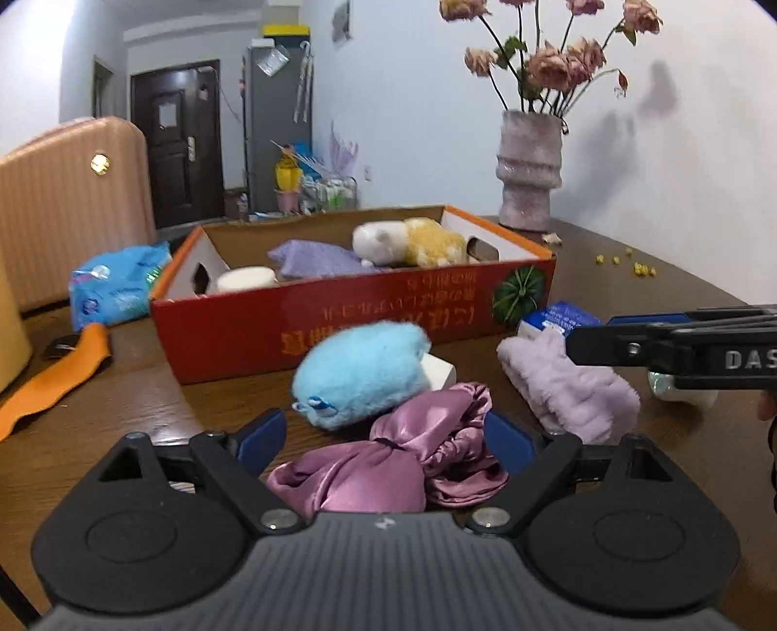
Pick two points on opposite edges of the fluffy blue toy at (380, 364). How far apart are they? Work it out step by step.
Physical size ≈ 8.6 cm
Edges: (293, 397), (430, 346)
Size in the image = √((430 - 293)² + (397 - 346)²) = 146 px
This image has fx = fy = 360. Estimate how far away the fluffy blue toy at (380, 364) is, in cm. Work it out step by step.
Depth = focal length · physical size / size in the image = 360 · 8.6 / 146 = 21.2 cm
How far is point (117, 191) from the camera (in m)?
0.340
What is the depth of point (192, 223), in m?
3.975
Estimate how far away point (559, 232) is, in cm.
67.4
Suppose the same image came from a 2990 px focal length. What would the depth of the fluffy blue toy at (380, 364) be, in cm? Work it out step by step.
Depth = focal length · physical size / size in the image = 2990 · 8.6 / 146 = 176.1 cm
